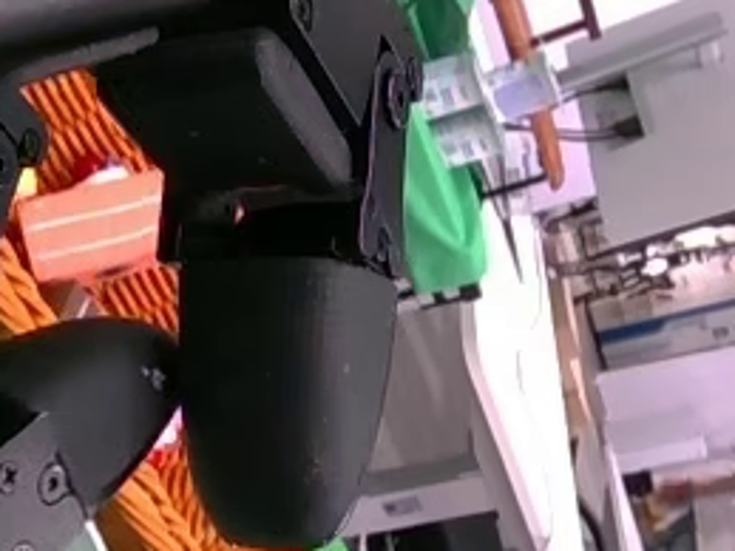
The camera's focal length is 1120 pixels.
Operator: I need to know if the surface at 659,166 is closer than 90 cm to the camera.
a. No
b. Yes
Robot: a
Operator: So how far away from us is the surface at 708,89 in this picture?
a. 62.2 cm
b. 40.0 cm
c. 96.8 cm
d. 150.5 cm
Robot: d
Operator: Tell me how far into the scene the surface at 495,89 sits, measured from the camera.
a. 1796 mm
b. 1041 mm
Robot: b
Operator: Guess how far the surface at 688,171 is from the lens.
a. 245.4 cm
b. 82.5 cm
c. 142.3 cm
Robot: c
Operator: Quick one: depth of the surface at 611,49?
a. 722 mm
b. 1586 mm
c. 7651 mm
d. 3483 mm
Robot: b
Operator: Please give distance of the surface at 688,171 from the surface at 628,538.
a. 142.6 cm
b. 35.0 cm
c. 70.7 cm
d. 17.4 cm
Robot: a
